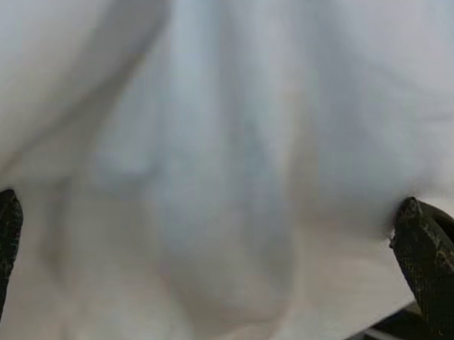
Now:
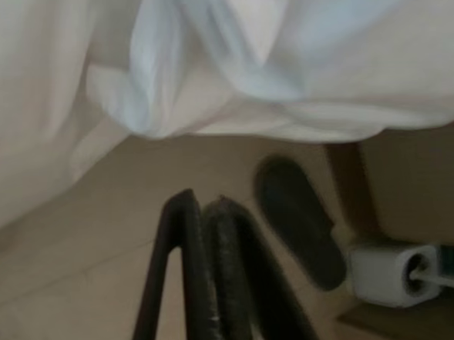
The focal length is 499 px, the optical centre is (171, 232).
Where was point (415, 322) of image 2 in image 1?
out of view
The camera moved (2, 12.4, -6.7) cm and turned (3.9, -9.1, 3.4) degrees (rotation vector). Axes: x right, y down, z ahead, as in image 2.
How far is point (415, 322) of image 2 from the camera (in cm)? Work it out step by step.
Match in image 1: out of view, so can't triangulate
Depth by eye: about 89.1 cm
